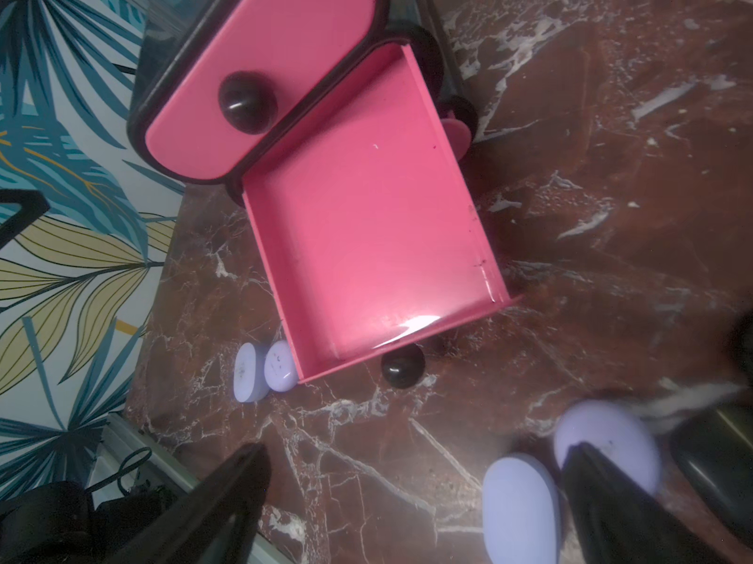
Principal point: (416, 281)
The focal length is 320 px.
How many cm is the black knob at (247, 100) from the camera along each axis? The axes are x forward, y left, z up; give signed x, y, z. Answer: (17.4, 9.0, 9.0)
